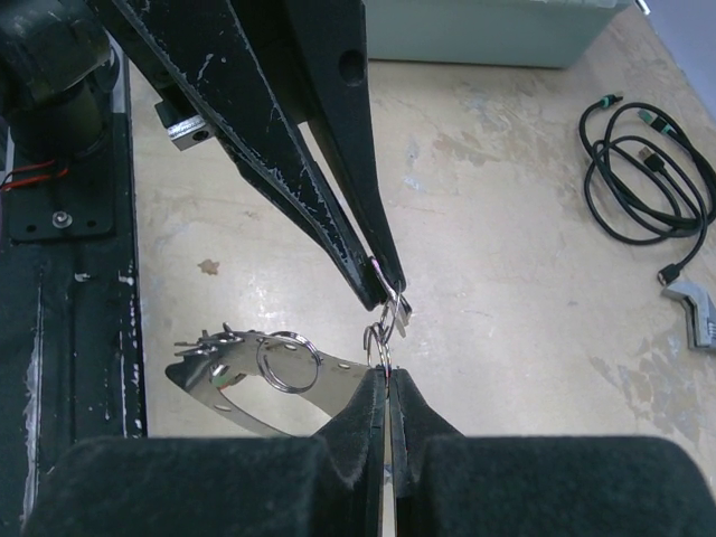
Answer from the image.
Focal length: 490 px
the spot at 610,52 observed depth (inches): 25.2
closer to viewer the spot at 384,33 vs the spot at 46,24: spot at 46,24
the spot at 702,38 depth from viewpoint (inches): 25.5
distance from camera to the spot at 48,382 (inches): 13.5
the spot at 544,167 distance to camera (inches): 20.4
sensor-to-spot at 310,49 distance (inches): 4.9
